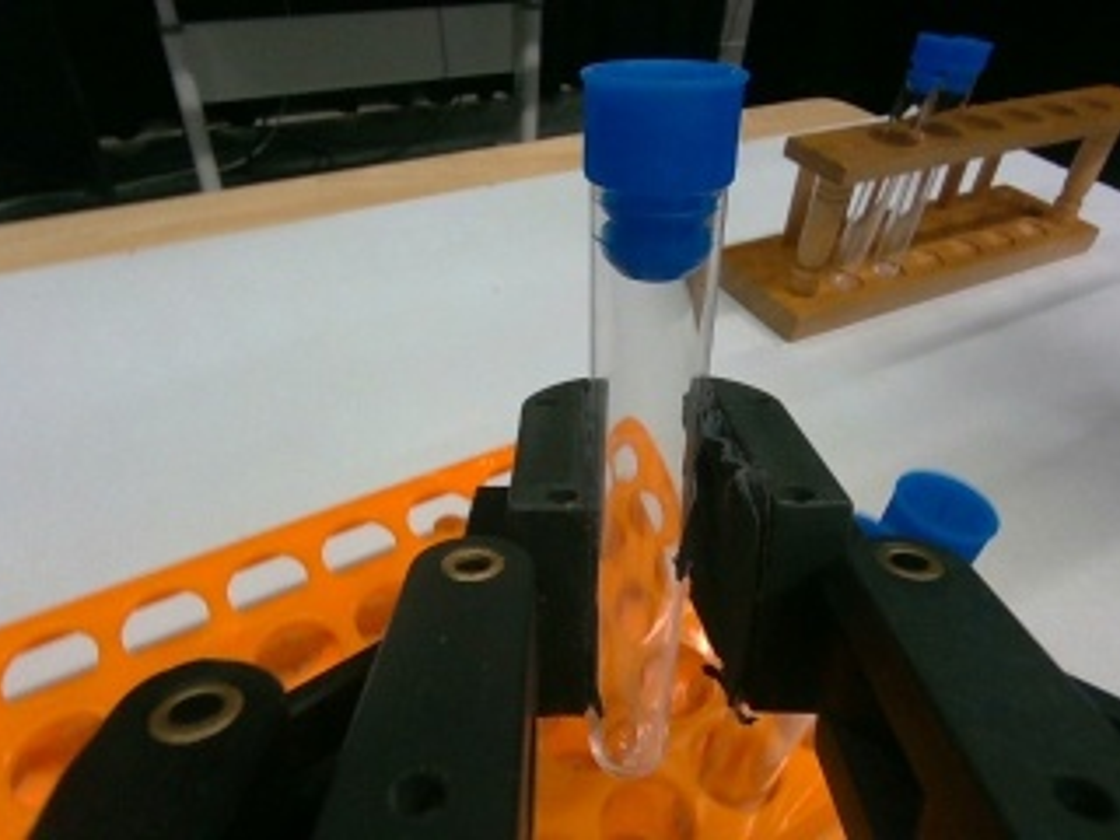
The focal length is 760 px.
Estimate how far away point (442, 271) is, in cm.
38.4
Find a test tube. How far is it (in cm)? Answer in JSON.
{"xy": [663, 106], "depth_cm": 6.0}
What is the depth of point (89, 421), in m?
0.285
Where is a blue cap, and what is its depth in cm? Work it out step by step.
Location: (936, 516)
Edges: (891, 502), (996, 528)
Span in the image = √((996 - 891)² + (528 - 502)²) = 108 px
Actual span ≈ 1.6 cm
Depth = focal length × actual span / span in the image = 760 × 1.6 / 108 = 11.3 cm
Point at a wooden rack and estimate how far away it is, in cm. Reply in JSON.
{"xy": [992, 232], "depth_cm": 43.2}
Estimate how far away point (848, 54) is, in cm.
130.6
